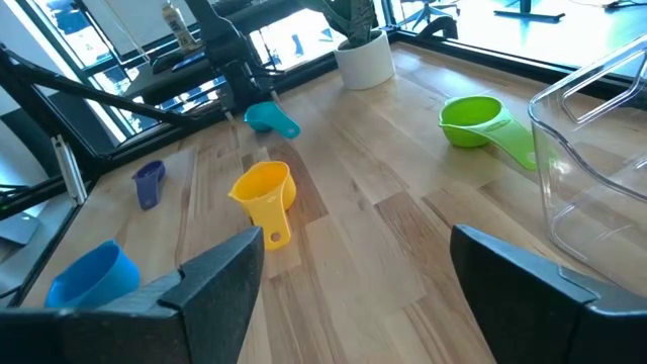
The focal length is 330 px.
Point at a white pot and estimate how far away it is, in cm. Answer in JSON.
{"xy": [365, 62], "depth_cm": 56.5}
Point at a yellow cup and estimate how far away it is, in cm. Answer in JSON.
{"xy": [264, 198], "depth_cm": 33.3}
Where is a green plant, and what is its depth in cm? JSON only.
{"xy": [349, 14], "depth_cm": 52.3}
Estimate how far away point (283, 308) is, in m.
0.279
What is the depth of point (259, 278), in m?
0.100
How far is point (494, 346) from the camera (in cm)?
8.4
